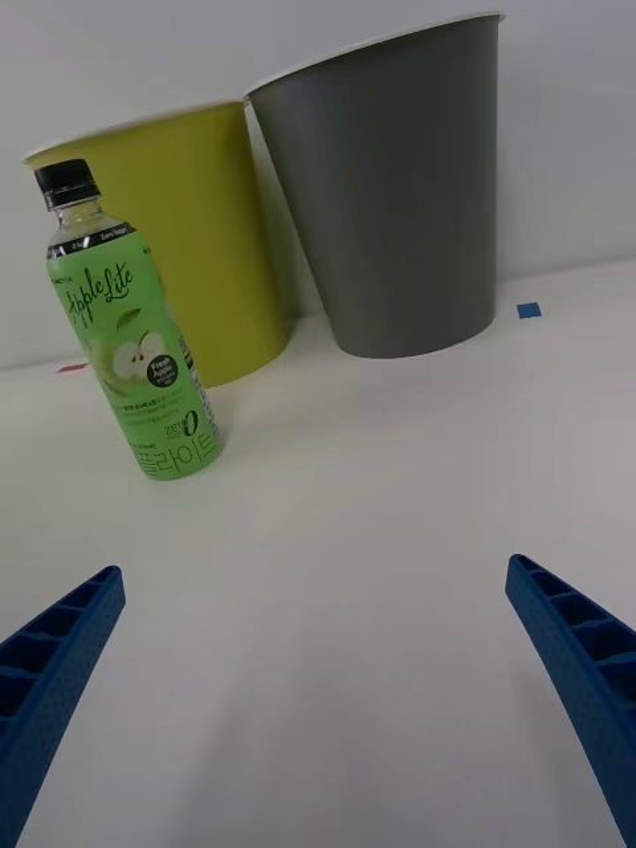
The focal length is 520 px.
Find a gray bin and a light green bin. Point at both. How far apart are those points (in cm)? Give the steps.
Gray bin: at (399, 199), depth ≈ 38.9 cm
Light green bin: at (199, 225), depth ≈ 43.9 cm
Difference across the image ≈ 16.2 cm
Depth difference = 43.9 − 38.9 = 5.0 cm
Straight-line distance = √(difference across the image² + depth difference²) = √(16.2² + 5.0²) = 17.0 cm
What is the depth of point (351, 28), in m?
0.472
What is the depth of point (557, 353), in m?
0.399
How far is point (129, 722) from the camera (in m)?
0.209
